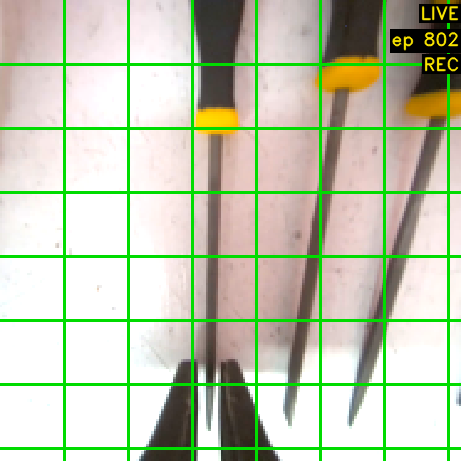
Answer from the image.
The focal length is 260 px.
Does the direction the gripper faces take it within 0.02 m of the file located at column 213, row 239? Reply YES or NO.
NO
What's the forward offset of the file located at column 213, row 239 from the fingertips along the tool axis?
about 0.017 m
